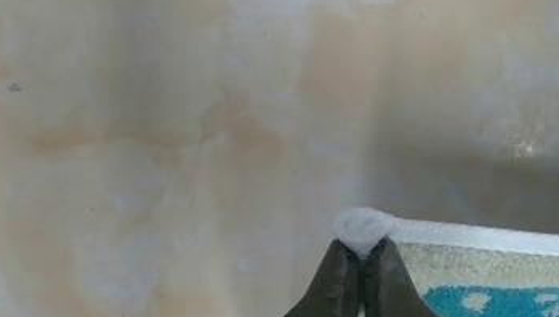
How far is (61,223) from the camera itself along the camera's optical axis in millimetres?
210

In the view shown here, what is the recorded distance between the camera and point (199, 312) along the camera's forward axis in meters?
0.215

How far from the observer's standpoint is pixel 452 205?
21.3cm

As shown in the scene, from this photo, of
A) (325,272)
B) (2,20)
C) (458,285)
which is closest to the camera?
(325,272)

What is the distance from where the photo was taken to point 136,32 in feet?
0.663

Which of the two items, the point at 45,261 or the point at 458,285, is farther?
the point at 45,261

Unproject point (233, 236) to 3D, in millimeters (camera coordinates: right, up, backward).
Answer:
(-13, -24, -212)

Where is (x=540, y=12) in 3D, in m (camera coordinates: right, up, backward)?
(0.080, 0.045, -0.204)

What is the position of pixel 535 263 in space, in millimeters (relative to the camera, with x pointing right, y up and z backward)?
(60, -25, -156)

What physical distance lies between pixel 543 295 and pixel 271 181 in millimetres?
86

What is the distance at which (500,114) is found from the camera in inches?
8.22

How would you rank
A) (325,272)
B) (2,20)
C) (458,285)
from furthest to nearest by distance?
(2,20) > (458,285) > (325,272)

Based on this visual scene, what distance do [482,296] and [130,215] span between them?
105 millimetres

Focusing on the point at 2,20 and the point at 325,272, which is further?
the point at 2,20

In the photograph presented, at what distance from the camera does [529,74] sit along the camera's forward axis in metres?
0.207

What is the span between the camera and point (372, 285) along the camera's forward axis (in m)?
0.115

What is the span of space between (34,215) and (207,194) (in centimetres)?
5.0

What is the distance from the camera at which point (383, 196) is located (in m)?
0.212

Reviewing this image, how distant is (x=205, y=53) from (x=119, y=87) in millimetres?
26

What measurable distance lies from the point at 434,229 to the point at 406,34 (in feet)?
0.237

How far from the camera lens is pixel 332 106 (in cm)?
20.7

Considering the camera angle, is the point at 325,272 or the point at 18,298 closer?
the point at 325,272

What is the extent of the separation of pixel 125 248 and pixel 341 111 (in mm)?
76
